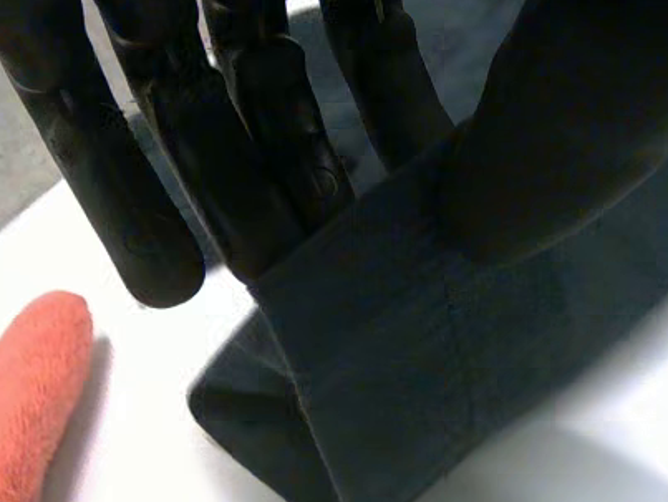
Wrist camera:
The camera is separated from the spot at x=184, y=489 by 221 mm.
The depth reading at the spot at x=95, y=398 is 291 mm.
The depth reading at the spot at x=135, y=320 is 327 mm.
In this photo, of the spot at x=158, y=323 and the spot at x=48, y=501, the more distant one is the spot at x=158, y=323.
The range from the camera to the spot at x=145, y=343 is 304 mm.
